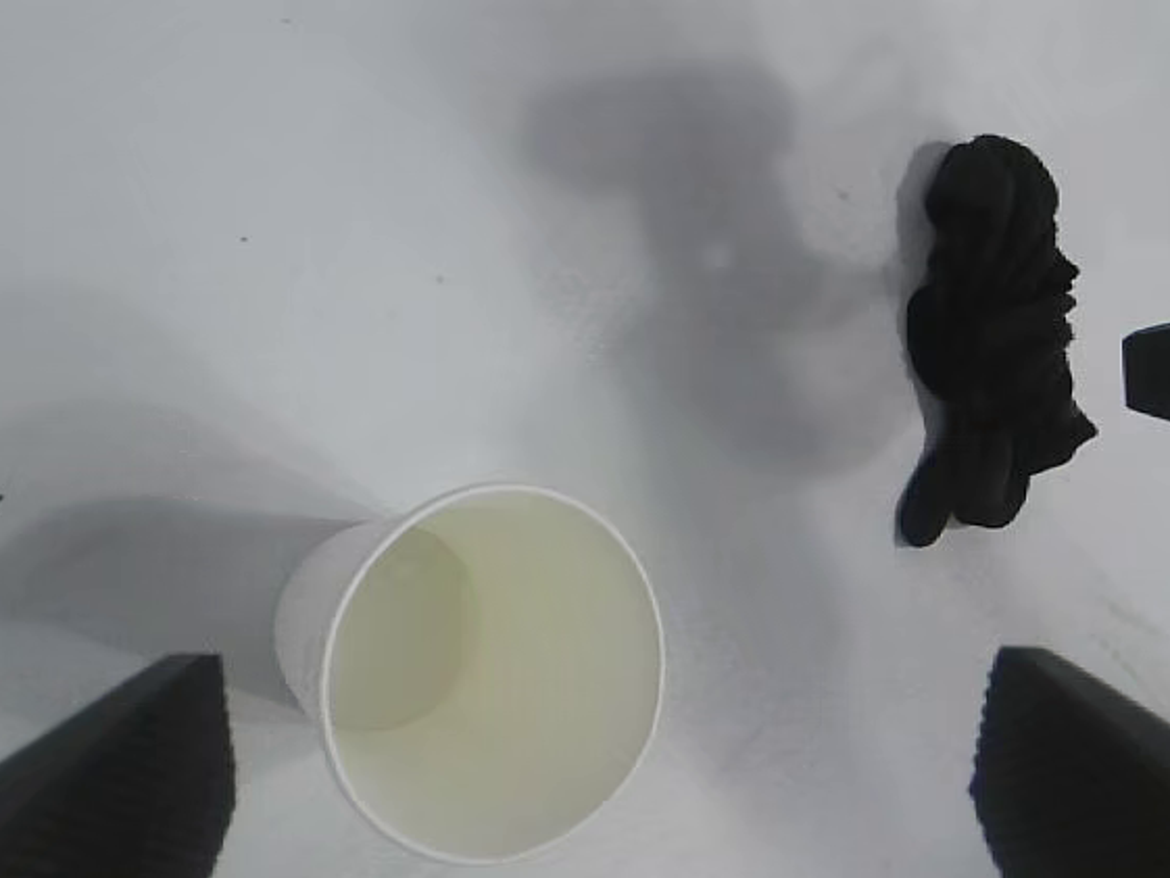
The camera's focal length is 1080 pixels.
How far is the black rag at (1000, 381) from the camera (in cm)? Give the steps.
Real size ≈ 11.9 cm
Opposite edges: (995, 525), (1011, 142)
Size in the image = √((1011 − 995)² + (525 − 142)²) = 383 px
Depth = focal length × real size ÷ size in the image = 1080 × 11.9 ÷ 383 = 33.6 cm
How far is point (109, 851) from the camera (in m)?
0.095
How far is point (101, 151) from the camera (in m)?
0.228
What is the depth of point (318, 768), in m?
0.249
